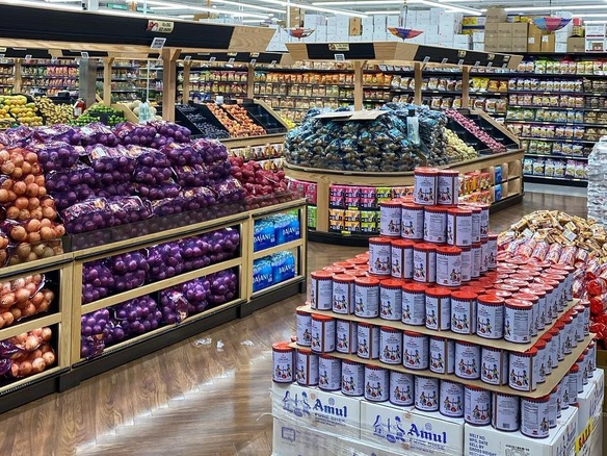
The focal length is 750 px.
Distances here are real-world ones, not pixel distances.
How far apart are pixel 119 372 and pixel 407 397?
2214 millimetres

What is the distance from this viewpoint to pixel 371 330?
9.36 feet

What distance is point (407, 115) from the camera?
870cm

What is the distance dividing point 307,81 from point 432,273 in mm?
12427

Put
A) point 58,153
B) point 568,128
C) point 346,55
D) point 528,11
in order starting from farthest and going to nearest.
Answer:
1. point 528,11
2. point 568,128
3. point 346,55
4. point 58,153

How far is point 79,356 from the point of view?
4.23m

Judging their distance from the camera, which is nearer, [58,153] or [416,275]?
[416,275]

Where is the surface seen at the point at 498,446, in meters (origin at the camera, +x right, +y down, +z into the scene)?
(0.68, 0.76, 2.64)

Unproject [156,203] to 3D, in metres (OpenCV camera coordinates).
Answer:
(-0.95, -0.16, 4.88)

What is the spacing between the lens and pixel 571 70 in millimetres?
12834

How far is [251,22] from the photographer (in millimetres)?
27683

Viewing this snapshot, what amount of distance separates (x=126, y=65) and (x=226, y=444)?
16.1 meters

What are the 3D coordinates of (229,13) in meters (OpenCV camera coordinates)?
(-2.07, -5.98, 21.01)

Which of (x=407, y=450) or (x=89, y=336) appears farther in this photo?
(x=89, y=336)

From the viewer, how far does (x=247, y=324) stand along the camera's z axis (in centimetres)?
539

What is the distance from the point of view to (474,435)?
268cm

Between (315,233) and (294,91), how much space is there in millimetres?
7326

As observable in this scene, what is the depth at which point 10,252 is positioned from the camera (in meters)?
3.84

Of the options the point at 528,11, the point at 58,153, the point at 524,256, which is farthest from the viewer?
the point at 528,11

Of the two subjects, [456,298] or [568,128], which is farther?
[568,128]

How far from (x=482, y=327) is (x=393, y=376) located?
15.7 inches

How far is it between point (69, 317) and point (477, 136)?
7.51 metres

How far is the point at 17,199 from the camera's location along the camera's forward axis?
4.04 m
